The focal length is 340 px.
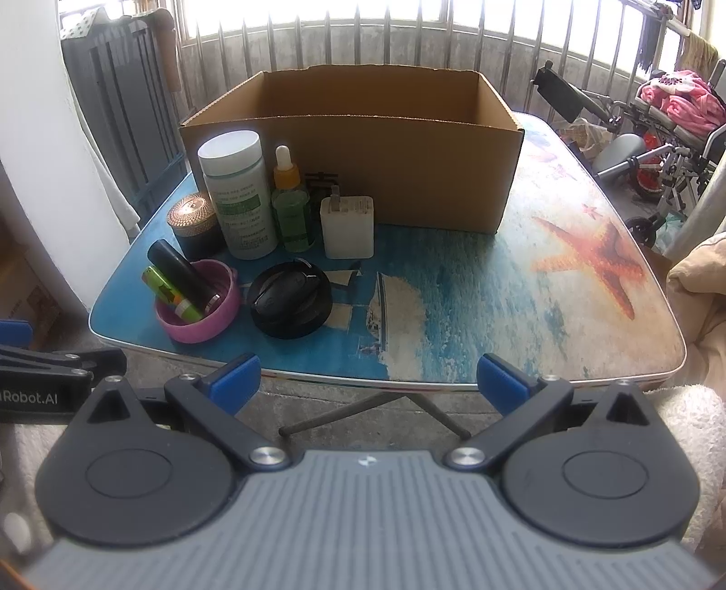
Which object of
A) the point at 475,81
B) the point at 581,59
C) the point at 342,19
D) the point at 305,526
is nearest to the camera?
the point at 305,526

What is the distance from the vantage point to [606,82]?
1.067 m

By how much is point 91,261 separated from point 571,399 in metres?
1.165

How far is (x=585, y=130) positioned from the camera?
49.98 inches

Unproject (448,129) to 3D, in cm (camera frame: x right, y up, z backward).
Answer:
(6.0, 11.9, -22.0)

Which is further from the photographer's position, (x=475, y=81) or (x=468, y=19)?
(x=468, y=19)

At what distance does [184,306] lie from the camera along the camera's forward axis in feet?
0.660

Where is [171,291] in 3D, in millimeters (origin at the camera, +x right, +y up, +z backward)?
(-134, 0, -203)

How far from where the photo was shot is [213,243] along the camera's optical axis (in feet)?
0.850

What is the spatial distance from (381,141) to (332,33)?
5.861 feet

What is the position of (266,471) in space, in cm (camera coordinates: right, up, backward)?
(-1.9, -3.3, -5.3)

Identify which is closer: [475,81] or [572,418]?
[572,418]

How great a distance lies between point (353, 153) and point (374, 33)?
1685mm

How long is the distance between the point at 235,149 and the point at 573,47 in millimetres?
1710

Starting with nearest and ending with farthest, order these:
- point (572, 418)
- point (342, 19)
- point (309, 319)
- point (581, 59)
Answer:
point (572, 418), point (309, 319), point (581, 59), point (342, 19)

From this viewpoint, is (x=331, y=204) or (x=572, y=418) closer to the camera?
(x=572, y=418)

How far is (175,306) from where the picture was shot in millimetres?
203

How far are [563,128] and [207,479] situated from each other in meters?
1.838

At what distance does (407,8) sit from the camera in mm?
1231

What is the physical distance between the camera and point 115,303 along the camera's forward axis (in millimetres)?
238

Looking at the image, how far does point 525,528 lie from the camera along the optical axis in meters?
0.037

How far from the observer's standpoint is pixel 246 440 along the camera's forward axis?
0.200 feet

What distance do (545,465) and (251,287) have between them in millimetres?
206
